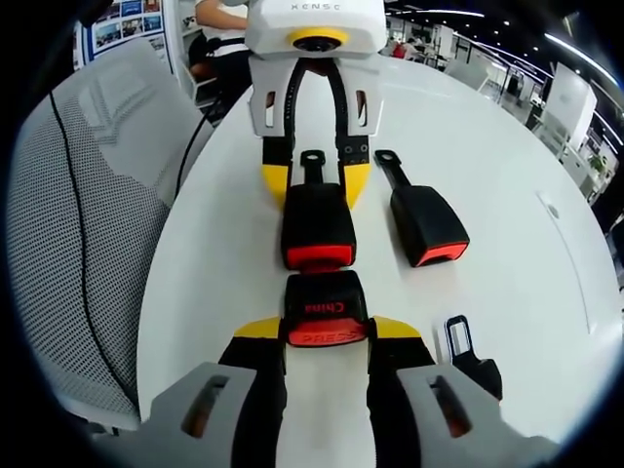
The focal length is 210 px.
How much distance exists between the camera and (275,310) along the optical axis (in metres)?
0.139

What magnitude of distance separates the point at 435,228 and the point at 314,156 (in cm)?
15.6

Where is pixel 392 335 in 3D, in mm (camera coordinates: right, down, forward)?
(36, 49, 85)

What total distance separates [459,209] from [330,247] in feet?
0.567

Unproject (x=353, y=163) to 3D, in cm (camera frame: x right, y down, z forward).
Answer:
(2.9, -5.5, 15.6)

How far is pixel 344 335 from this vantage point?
10.6 cm

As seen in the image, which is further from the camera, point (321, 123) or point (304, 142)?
point (321, 123)

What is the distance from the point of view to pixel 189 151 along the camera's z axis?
0.257 m

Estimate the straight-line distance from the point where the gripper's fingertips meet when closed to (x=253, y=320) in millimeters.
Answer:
50

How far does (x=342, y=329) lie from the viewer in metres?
0.105

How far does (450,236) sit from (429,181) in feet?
0.353

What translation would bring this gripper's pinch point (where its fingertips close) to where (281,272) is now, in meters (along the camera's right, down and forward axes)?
(-0.032, -0.031, 0.032)

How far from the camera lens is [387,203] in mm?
199

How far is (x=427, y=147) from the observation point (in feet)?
0.867

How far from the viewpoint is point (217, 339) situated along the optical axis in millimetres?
124

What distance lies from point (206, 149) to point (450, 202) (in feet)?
1.130

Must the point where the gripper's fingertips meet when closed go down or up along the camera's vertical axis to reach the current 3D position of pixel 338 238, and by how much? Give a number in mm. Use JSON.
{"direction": "up", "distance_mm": 58}

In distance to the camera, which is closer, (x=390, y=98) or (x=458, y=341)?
(x=458, y=341)

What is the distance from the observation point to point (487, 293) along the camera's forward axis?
139mm

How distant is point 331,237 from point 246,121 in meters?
0.298

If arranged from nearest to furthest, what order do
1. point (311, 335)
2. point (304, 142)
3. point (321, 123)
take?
point (311, 335)
point (304, 142)
point (321, 123)

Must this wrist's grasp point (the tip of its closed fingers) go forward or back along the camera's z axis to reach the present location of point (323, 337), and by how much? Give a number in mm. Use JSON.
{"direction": "back", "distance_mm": 20}

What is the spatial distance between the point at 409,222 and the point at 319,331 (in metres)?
0.107

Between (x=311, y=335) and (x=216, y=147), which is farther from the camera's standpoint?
(x=216, y=147)

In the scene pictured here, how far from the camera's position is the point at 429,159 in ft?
0.809

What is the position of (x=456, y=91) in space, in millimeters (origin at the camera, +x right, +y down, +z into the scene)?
(576, -587, 552)

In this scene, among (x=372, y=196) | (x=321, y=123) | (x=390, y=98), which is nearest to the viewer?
(x=372, y=196)
